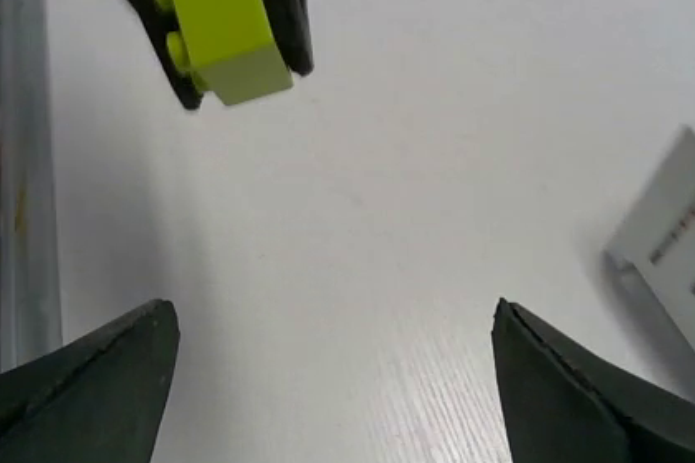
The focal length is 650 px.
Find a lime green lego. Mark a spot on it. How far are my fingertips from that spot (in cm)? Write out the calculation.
Where the fingertips would meet: pixel (333, 318), depth ≈ 14.9 cm
Lime green lego: pixel (230, 55), depth ≈ 14.4 cm
Forward = object depth − fingertip depth = 14.4 − 14.9 = -0.5 cm
Right of the fingertips ≈ -2.3 cm
Down from the fingertips ≈ -5.9 cm
Distance = √(forward² + right² + down²) = √((-0.5)² + (-2.3)² + (-5.9)²) = 6.4 cm
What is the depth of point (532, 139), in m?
0.495
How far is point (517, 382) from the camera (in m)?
0.128
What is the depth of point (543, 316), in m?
0.419
